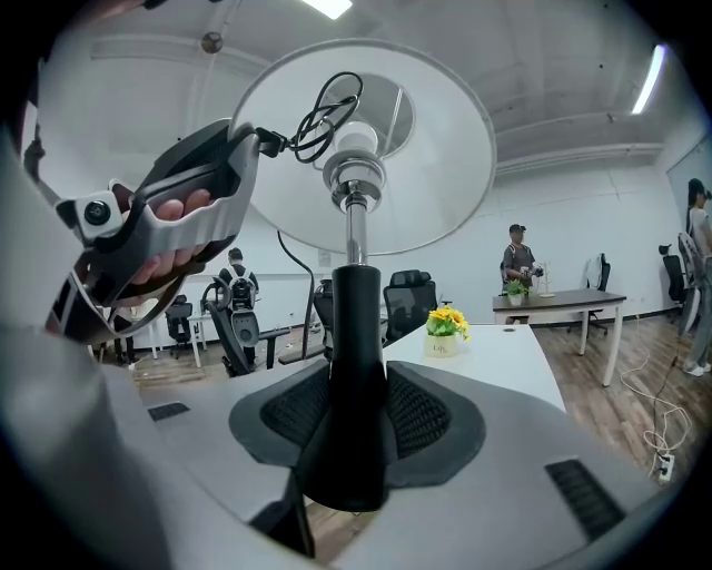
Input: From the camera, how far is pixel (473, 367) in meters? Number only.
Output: 0.44
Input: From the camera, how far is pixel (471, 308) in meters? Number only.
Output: 2.83
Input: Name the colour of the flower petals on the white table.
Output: The petals are yellow.
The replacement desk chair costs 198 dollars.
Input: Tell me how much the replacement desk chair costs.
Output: The replacement desk chair costs 198 dollars.
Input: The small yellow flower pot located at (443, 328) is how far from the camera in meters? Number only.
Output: 0.55
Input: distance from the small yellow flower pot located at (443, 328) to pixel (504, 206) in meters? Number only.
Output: 3.30
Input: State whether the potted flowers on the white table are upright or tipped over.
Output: The potted flowers are upright.
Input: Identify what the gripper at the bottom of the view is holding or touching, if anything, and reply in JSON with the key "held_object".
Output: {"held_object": "lamp"}
